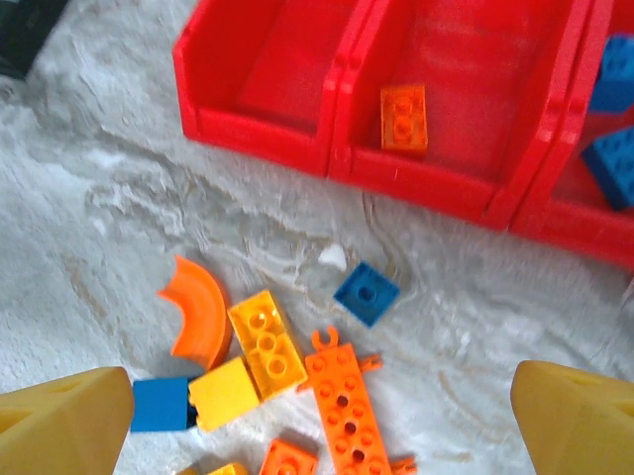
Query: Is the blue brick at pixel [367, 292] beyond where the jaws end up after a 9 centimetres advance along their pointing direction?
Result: Yes
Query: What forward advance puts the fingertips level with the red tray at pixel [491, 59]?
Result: Around 26.1 centimetres to go.
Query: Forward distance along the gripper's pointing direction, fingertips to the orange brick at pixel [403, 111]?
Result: Close to 22.2 centimetres.
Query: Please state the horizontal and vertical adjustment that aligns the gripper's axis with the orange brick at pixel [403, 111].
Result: Shift 6.2 centimetres right and 3.6 centimetres up.
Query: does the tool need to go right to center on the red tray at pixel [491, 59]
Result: Yes
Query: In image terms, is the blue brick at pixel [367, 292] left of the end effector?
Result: No
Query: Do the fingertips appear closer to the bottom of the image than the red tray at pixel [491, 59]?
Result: Yes.
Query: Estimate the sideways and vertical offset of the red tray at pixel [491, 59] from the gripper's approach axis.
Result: To line the gripper up with the red tray at pixel [491, 59] in its own frame, it should move 13.6 centimetres right and 7.0 centimetres up.
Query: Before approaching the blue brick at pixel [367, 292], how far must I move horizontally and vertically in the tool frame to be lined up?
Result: It's 3.1 centimetres right and 6.8 centimetres down in the gripper's frame.
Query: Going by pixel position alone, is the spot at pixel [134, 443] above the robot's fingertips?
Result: No.
